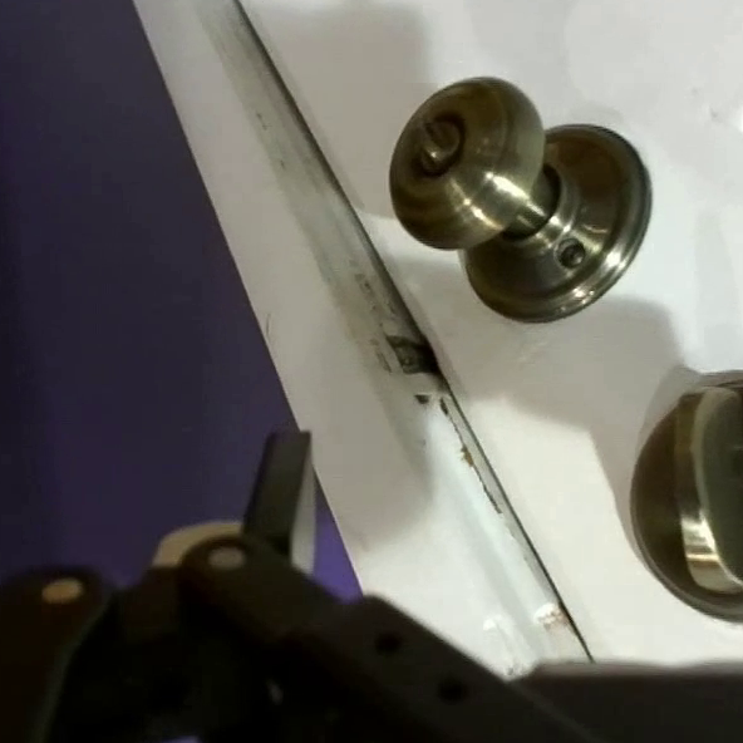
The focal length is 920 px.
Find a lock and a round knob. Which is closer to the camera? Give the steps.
Lock: pixel (719, 496), depth: about 22.3 cm
Round knob: pixel (468, 151), depth: about 25.8 cm
Compare the depths: 22.3 < 25.8
Answer: lock
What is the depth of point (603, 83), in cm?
31.1
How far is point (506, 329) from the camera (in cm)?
30.5
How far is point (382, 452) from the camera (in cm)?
30.0
